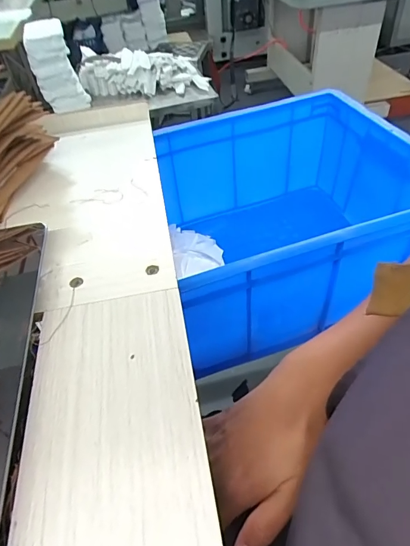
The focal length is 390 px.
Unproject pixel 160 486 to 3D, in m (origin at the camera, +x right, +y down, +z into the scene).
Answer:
(-0.026, 0.123, 0.221)

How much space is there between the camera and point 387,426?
0.507ft

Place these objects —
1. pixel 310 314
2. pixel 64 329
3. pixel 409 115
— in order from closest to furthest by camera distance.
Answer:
pixel 64 329, pixel 310 314, pixel 409 115

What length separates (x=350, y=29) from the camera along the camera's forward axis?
1.70 m

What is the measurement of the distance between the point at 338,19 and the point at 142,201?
5.449ft

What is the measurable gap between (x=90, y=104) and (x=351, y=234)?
1.40 meters

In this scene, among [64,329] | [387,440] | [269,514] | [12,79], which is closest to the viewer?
[387,440]

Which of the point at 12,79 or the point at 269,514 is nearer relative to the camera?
the point at 269,514

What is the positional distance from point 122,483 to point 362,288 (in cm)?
41.4

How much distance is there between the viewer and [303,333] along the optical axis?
55.2 centimetres

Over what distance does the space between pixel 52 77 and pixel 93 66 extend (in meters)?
0.20

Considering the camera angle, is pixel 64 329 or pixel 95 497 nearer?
pixel 95 497

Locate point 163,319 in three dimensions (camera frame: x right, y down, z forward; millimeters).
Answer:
(-33, 37, 305)

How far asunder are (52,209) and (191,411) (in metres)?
0.29

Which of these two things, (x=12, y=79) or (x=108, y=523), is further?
(x=12, y=79)

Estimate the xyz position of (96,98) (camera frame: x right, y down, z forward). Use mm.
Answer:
(-439, -710, 1564)

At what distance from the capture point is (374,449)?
0.509ft

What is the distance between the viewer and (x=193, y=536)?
0.20 m

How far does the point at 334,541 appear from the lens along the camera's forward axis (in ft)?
0.60

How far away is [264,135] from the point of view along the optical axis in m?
0.69

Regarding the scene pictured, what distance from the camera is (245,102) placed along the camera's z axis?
8.765 feet

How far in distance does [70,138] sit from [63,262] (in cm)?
26.2

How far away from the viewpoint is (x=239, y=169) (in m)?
0.73
